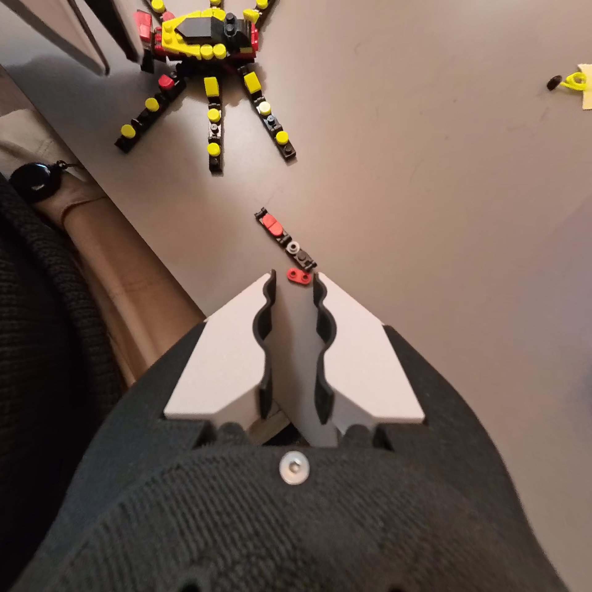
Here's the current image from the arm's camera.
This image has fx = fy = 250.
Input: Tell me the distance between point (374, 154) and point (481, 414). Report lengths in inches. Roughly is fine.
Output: 7 inches
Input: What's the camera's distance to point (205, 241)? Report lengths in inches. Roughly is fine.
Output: 6 inches
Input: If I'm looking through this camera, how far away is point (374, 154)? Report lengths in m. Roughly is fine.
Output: 0.17 meters
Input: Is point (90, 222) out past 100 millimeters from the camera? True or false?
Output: True
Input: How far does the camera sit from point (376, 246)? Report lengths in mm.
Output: 164 millimeters
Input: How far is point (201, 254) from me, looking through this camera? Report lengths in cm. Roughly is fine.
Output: 16 centimeters
